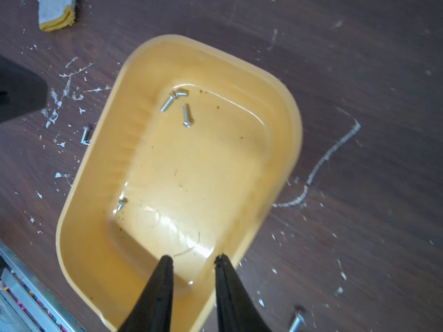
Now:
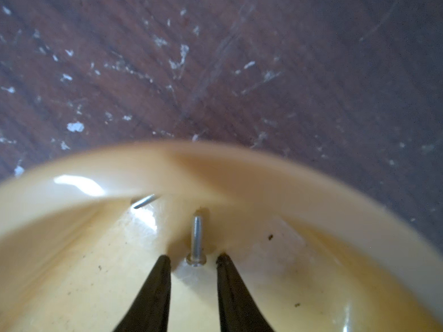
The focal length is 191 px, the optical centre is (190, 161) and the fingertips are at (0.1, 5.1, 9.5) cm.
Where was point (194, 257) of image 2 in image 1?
[186, 122]
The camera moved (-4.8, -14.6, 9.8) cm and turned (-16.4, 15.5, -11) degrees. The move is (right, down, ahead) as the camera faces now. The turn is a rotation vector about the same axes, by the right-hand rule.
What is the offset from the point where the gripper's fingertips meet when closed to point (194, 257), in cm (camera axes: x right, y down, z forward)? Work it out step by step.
Match in image 1: (186, 122)
Lens distortion: small
With the camera's turn undone = (186, 122) rotated by (16.4, -15.5, 11) degrees = (144, 51)
Disparity in y = 51 - 257 = -206 px
Pixels from centre = 51 - 161 = -110 px
Depth = (focal length * move down - pixels from centre * move ahead) / disparity = (191 * (-14.6) - (-110) * 9.8) / (-206) = (-2788.6 - (-1078)) / (-206) = -1710.6 / (-206) = 8.3 cm
Right of the camera: about 0.2 cm
Down from the camera: about 3.9 cm
From the fingertips = (right, down, depth) - fingertips = (0.2, 3.9, 8.3) - (0.1, 5.1, 9.5) = (0.1, -1.2, -1.2) cm
Would closing now pinch that exact spot? maybe
